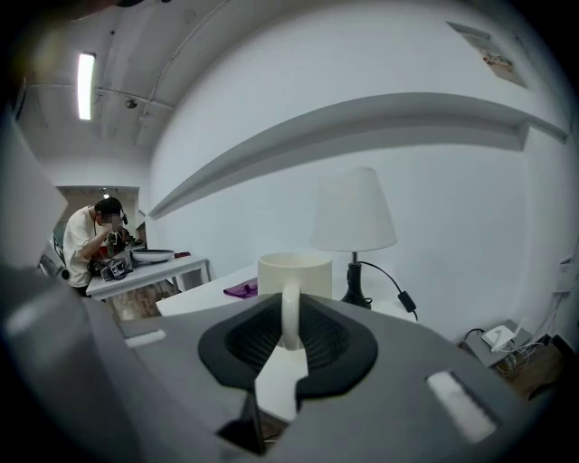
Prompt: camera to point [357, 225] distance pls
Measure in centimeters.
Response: Around 24.4cm.

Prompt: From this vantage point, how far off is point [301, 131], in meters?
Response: Looks like 0.601m.

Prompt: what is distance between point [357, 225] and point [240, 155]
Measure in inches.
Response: It's about 33.0in.

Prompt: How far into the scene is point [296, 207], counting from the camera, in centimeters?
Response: I'd estimate 70.4cm.

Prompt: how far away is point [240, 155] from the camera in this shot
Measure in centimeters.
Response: Approximately 77.4cm.

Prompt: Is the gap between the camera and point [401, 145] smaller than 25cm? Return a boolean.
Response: False

